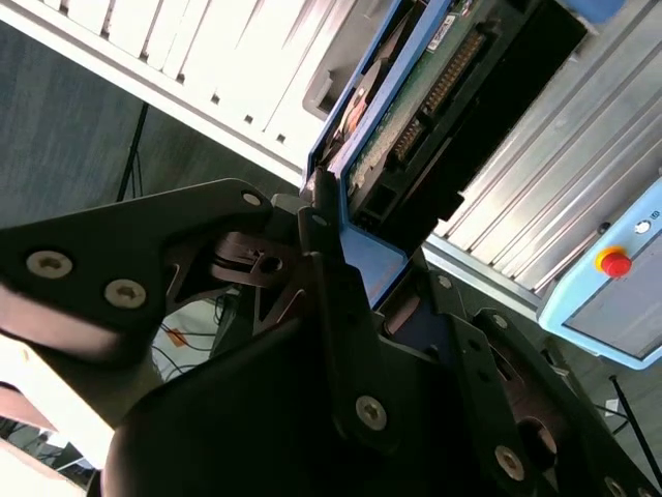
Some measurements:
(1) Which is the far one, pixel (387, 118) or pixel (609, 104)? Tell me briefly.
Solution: Pixel (609, 104).
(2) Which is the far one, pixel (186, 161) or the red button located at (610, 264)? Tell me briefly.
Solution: Pixel (186, 161).
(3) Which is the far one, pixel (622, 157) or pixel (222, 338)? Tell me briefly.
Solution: Pixel (222, 338).
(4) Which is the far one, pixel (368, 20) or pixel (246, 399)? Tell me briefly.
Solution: Pixel (368, 20).
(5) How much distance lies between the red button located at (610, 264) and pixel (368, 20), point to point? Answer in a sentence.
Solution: It's about 38.4 centimetres.
